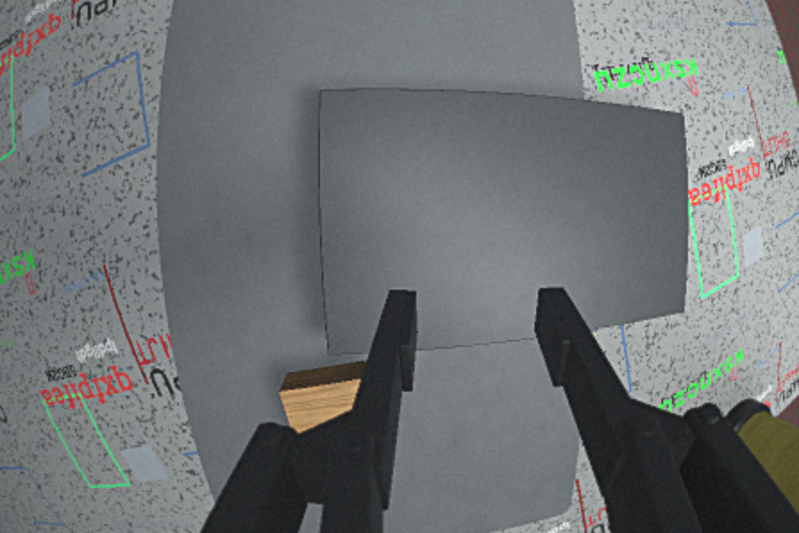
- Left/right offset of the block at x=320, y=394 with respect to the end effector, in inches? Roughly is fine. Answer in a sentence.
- Centering the tool tip on the block at x=320, y=394 calls for a sideways translation of 3 in to the left.
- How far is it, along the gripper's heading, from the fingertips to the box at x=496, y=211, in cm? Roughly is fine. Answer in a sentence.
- Along the gripper's pointing direction, the box at x=496, y=211 lies ahead of the fingertips by 10 cm.
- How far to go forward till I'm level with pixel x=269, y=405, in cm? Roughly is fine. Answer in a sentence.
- Counting only the direction the gripper points, pixel x=269, y=405 is ahead of the jaw tips by 7 cm.
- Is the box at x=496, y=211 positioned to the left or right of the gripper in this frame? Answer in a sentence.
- In this image, the box at x=496, y=211 sits on the gripper's right.
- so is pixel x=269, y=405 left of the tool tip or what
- yes
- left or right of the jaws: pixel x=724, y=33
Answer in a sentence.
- Compared with the jaws, pixel x=724, y=33 is off to the right.
